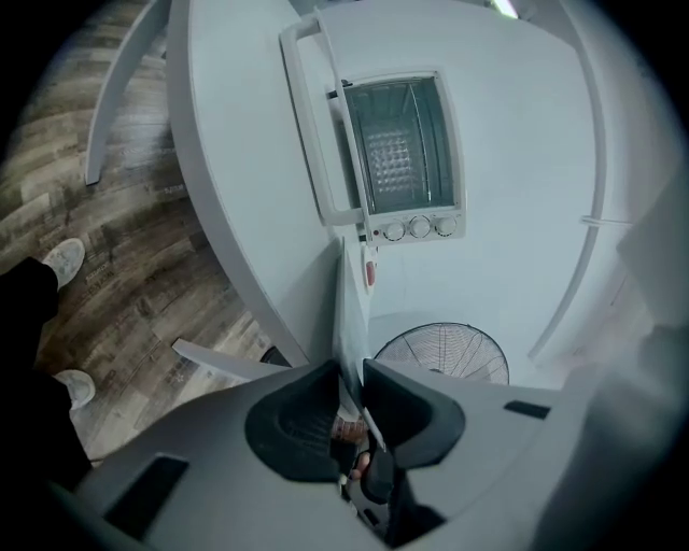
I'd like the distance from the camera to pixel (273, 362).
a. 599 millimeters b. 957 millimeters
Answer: b. 957 millimeters
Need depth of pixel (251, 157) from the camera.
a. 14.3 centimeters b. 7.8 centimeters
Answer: b. 7.8 centimeters
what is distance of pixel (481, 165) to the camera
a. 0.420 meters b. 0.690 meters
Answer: a. 0.420 meters
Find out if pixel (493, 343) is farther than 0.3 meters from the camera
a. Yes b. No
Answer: a. Yes
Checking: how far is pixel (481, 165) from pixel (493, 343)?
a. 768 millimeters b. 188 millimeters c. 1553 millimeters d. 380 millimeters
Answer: a. 768 millimeters
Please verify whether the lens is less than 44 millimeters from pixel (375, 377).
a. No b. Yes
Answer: a. No
